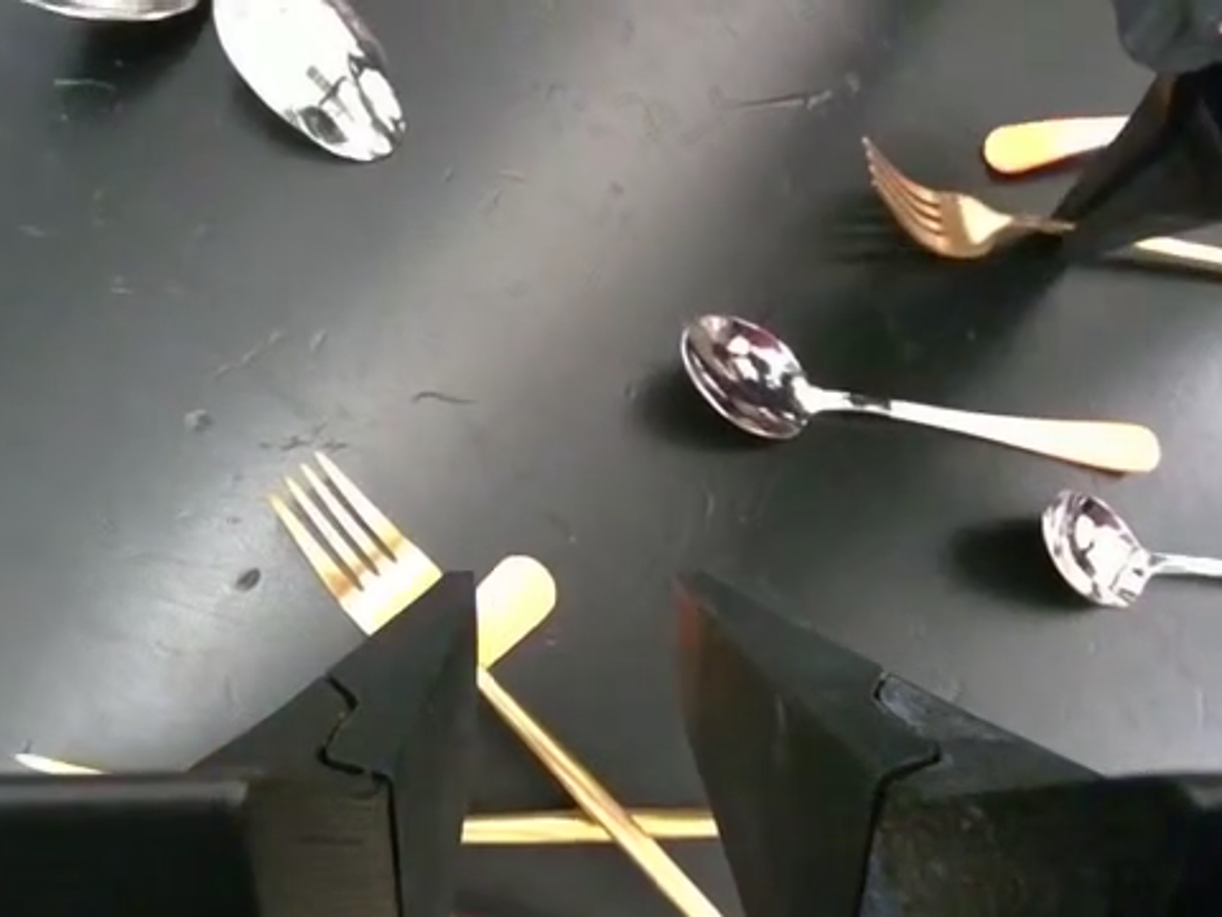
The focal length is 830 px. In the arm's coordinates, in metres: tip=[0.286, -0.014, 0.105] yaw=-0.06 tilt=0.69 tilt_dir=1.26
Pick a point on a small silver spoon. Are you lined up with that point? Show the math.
Small silver spoon: at (902, 406)
Where the gripper would land if it went straight down: (456, 672)
Error right in the picture ≈ 0.141 m
Error up in the picture ≈ 0.085 m
Picture right, in the arm's axes = (cos(yaw), sin(yaw)) = (cos(-0.06), sin(-0.06)) = (0.998, -0.060)
Picture up, in the arm's axes = (-sin(yaw), cos(yaw)) = (0.060, 0.998)
Move = error right * picture right + error up * picture up = 0.141 * (0.998, -0.060) + 0.085 * (0.060, 0.998) = (0.146, 0.076) m
Target = tip + move = (0.286, -0.014) + (0.146, 0.076) = (0.432, 0.062) m
Length of the move = sqrt(0.146^2 + 0.076^2) = 0.165 m
Lined up (within 0.02 m)? 0.165 >= 0.02, so no
